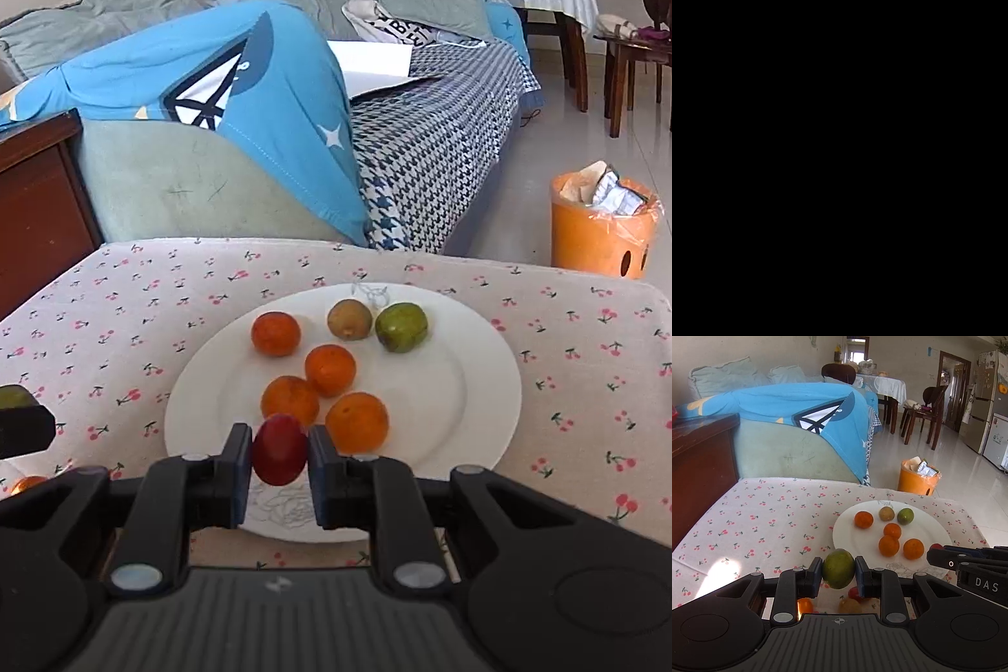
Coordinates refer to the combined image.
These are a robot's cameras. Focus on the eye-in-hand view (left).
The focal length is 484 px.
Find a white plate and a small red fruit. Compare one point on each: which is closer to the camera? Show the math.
White plate: at (479, 393), depth ≈ 24.6 cm
Small red fruit: at (281, 447), depth ≈ 13.0 cm
Depths: 13.0 < 24.6
Closer to the camera: small red fruit
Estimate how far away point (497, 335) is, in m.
0.272
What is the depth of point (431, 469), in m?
0.216
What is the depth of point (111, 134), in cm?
47.3
